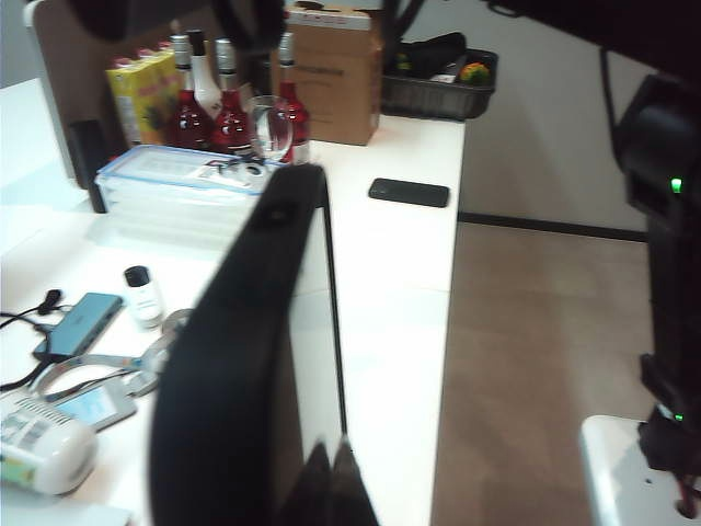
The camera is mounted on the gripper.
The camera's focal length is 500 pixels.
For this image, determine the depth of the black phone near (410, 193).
40.4 inches
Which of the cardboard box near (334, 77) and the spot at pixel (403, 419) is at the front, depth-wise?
the spot at pixel (403, 419)
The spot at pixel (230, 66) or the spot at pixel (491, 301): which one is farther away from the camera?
the spot at pixel (491, 301)
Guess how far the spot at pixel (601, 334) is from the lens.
72.4 inches
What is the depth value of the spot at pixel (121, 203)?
32.5 inches
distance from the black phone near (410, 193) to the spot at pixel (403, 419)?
22.3 inches
